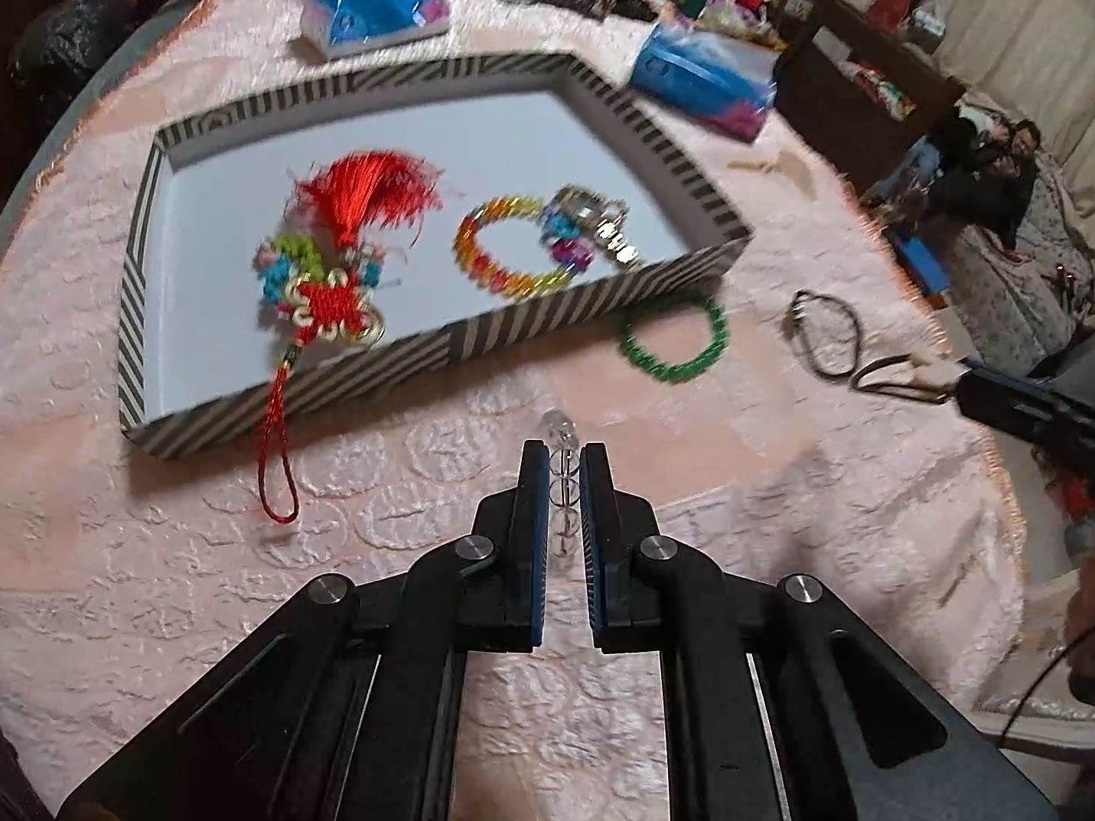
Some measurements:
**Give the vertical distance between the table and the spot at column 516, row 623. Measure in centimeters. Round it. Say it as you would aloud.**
eleven centimetres

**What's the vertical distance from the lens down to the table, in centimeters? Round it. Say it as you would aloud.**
nineteen centimetres

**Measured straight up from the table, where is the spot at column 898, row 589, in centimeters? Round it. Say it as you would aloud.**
zero centimetres

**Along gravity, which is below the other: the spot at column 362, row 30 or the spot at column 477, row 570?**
the spot at column 362, row 30

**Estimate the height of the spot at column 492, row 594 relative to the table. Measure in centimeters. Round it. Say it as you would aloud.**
ten centimetres

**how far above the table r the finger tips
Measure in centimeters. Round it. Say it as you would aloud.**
six centimetres

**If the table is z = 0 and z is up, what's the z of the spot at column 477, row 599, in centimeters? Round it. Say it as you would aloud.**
ten centimetres

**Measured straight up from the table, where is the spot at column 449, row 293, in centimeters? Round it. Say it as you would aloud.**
zero centimetres

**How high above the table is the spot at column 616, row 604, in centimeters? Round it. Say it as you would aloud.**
eleven centimetres

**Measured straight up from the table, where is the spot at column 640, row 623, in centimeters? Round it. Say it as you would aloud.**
eleven centimetres

